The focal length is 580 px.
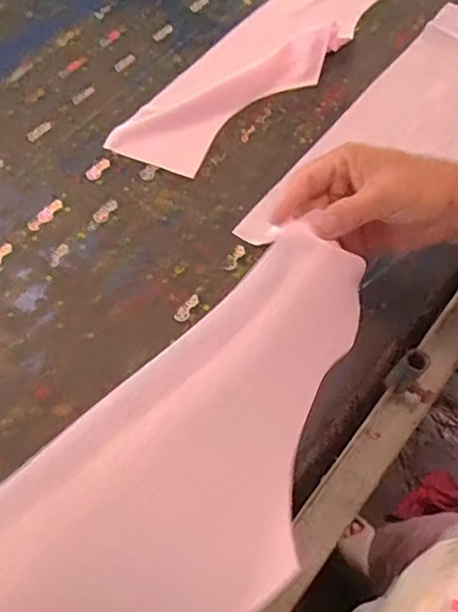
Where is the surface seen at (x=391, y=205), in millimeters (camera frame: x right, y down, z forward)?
(122, -75, 439)

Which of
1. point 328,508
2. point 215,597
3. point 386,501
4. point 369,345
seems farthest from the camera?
point 386,501

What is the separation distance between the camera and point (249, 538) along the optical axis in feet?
1.393

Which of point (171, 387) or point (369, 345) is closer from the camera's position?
point (171, 387)

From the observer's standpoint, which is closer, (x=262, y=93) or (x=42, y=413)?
(x=42, y=413)

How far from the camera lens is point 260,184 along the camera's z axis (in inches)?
26.28

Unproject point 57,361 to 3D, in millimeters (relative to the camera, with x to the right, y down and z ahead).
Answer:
(-167, 54, 560)

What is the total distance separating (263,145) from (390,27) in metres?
0.263

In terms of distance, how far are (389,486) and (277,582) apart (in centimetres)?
105.6

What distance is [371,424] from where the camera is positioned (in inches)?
21.03

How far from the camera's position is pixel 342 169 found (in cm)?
45.9

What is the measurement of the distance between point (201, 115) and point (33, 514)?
50.7 cm

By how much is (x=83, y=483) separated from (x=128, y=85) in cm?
53.6

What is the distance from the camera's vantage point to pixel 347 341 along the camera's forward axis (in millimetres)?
473

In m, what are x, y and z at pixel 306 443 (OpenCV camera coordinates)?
(0.076, 0.135, 0.567)

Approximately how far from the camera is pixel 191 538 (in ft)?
1.358

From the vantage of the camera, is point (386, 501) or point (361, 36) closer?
point (361, 36)

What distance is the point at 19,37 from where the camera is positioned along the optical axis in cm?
79.9

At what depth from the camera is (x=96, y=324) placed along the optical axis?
0.580 m

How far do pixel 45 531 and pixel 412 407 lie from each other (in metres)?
0.343

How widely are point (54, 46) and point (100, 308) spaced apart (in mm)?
415

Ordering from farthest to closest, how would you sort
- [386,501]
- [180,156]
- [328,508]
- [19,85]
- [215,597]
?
[386,501]
[19,85]
[180,156]
[328,508]
[215,597]

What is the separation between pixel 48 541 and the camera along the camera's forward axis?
1.268 feet
